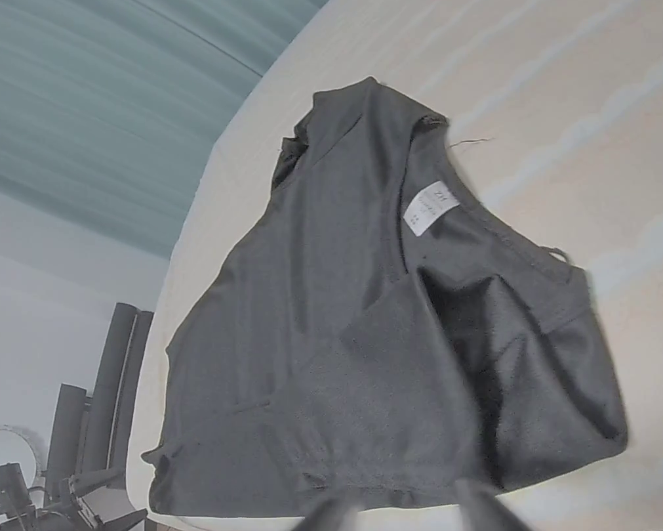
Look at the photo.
[INFO] pixel (522, 383) camera depth: 11.0 cm
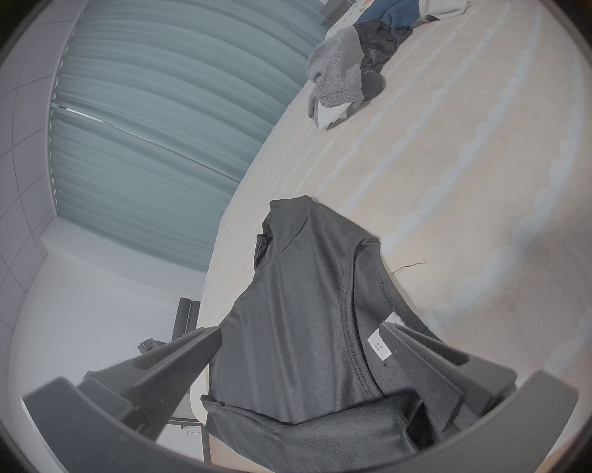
[INFO] pixel (282, 294) camera depth: 24.8 cm
